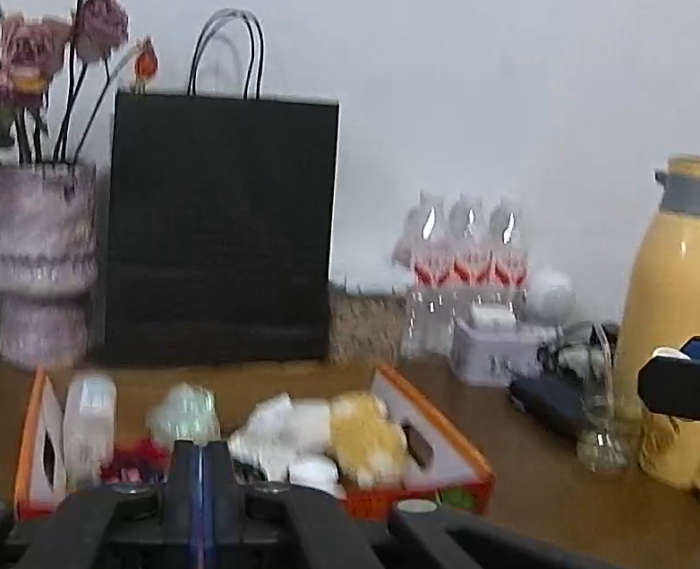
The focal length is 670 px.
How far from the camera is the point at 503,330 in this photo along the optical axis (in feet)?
2.790

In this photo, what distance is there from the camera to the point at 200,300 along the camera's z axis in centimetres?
74.6

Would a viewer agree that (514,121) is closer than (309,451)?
No

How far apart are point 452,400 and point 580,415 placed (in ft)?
0.523

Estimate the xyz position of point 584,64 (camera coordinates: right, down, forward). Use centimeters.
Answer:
(36.1, -31.8, 91.8)

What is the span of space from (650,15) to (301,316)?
0.734m

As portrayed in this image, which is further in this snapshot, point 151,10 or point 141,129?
point 151,10

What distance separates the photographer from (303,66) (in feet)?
2.681

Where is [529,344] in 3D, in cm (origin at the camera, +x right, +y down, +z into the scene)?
(23.6, 7.6, 84.7)

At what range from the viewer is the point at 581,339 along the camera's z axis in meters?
0.976

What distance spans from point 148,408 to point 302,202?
0.294 meters

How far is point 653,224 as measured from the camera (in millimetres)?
744

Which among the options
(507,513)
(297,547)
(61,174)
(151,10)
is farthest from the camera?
(151,10)

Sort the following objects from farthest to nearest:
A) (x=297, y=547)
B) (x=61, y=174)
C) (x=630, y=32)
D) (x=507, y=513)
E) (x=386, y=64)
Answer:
(x=630, y=32)
(x=386, y=64)
(x=61, y=174)
(x=507, y=513)
(x=297, y=547)

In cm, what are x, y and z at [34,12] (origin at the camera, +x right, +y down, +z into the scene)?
(-37.6, -34.4, 71.3)

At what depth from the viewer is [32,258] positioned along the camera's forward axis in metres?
0.675

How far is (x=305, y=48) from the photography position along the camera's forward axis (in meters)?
0.812

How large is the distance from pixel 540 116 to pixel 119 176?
58.7cm

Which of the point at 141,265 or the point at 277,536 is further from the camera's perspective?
the point at 141,265

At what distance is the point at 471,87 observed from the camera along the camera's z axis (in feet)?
2.889

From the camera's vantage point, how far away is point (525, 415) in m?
0.756

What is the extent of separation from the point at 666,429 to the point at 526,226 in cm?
41.0

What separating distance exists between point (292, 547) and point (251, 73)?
779mm
